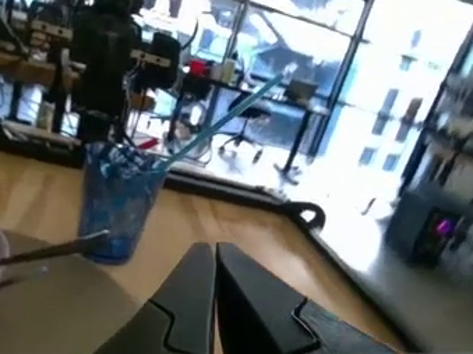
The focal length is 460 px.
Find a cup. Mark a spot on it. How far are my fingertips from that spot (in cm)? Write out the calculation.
Where the fingertips would meet: at (224, 265), depth ≈ 10.9 cm
Cup: at (124, 176), depth ≈ 43.9 cm
Forward = object depth - fingertip depth = 43.9 - 10.9 = 33.0 cm
Right of the fingertips ≈ -6.4 cm
Down from the fingertips ≈ -3.0 cm
Total distance = sqrt(forward^2 + right^2 + down^2) = sqrt(33.0^2 + (-6.4)^2 + (-3.0)^2) = 33.7 cm
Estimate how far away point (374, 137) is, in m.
4.860
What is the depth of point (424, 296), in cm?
281.2
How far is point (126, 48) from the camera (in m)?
0.528
